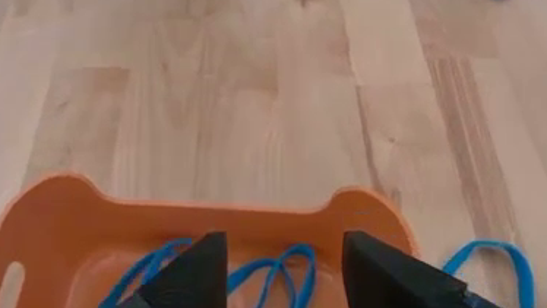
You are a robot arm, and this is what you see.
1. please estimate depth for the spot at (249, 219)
Roughly 20.4 centimetres.
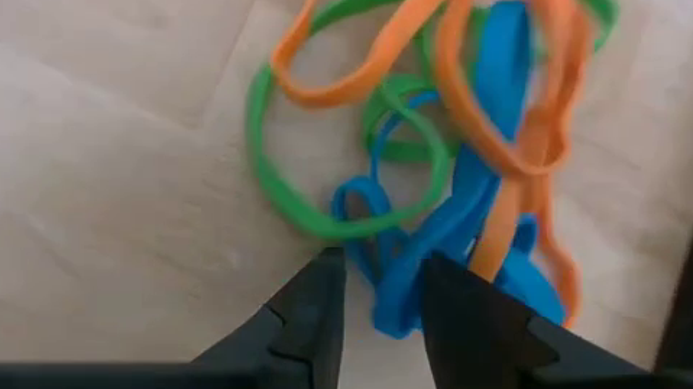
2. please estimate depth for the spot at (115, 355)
Roughly 9.9 centimetres.
